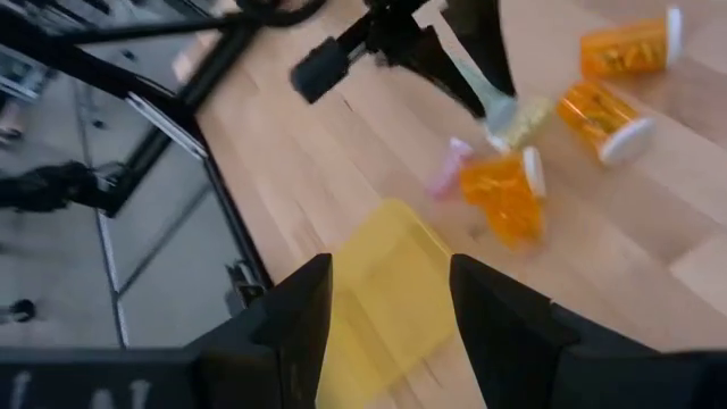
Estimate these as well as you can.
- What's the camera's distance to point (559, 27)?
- ~37.1 centimeters
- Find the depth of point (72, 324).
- ~251.8 centimeters
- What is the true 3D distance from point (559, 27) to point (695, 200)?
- ~20.7 centimeters
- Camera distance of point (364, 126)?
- ~47.5 centimeters
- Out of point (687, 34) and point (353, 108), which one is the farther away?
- point (353, 108)
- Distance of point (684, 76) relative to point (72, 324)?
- ~330.2 centimeters
